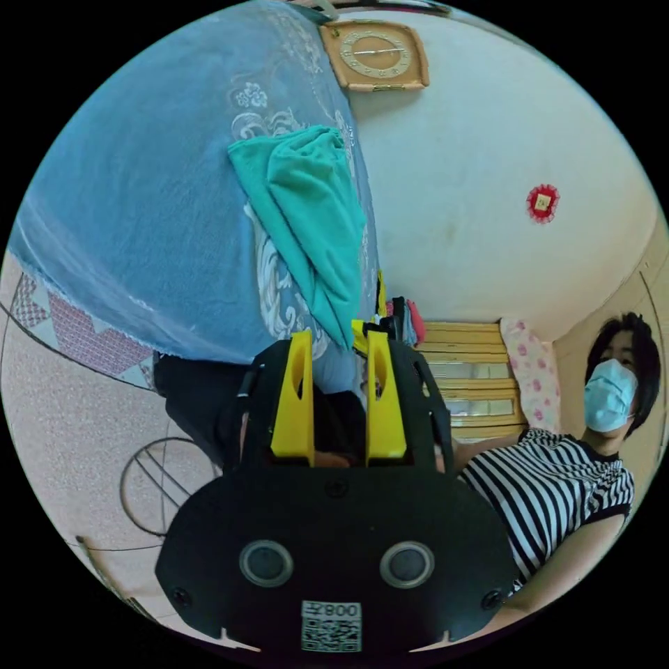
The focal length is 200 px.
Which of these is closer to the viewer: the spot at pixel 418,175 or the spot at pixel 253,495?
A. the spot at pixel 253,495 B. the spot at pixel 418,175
A

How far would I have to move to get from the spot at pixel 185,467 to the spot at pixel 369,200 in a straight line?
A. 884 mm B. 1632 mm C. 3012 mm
B

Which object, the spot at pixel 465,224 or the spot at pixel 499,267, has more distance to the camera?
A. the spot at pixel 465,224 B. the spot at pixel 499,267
B

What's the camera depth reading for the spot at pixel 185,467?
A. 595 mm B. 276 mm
A

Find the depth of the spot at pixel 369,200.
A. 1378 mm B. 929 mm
B

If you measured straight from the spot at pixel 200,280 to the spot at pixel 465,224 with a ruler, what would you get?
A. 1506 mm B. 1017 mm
A

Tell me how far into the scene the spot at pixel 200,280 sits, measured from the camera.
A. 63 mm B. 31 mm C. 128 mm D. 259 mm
C

